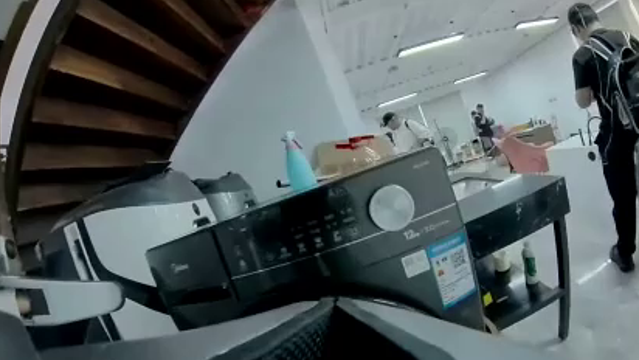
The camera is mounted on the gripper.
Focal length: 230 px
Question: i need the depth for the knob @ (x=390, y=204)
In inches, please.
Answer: Close to 12.6 in.

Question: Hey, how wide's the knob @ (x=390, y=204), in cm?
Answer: About 6.5 cm.

